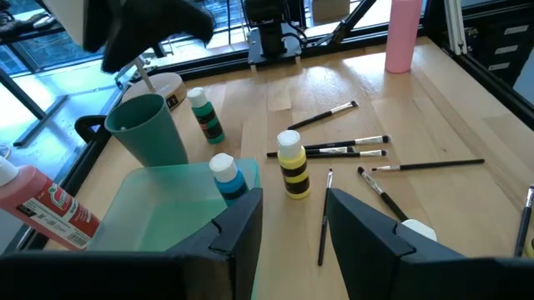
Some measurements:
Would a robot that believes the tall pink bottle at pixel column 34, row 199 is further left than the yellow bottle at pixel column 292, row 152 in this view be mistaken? no
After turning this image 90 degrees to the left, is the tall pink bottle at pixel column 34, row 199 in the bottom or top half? bottom
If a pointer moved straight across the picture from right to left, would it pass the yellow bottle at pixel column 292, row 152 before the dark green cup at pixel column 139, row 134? yes
